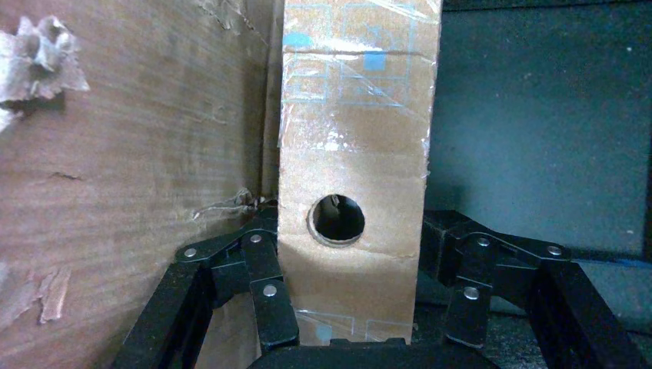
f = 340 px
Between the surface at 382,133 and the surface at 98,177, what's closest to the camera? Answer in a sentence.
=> The surface at 98,177 is closer to the camera.
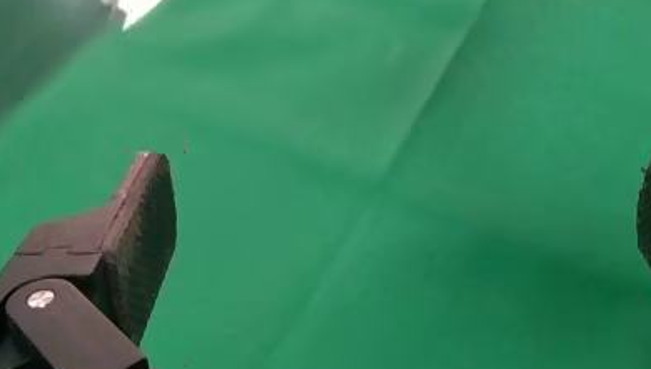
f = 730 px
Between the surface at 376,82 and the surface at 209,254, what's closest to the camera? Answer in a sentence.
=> The surface at 209,254 is closer to the camera.
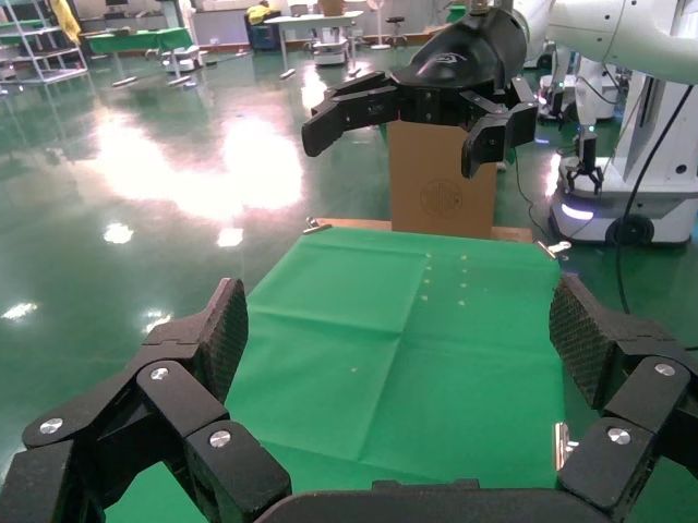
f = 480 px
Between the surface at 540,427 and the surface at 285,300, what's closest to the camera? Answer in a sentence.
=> The surface at 540,427 is closer to the camera.
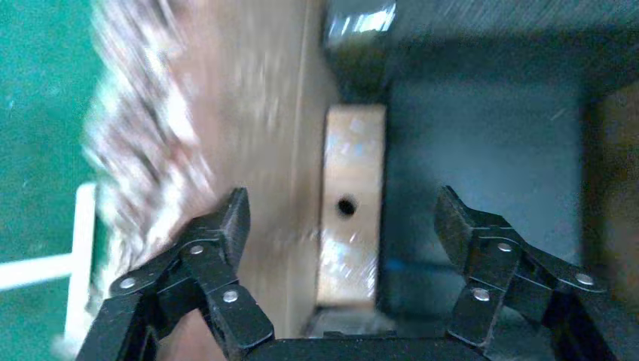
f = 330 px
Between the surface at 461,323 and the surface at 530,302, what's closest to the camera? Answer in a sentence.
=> The surface at 461,323 is closer to the camera.
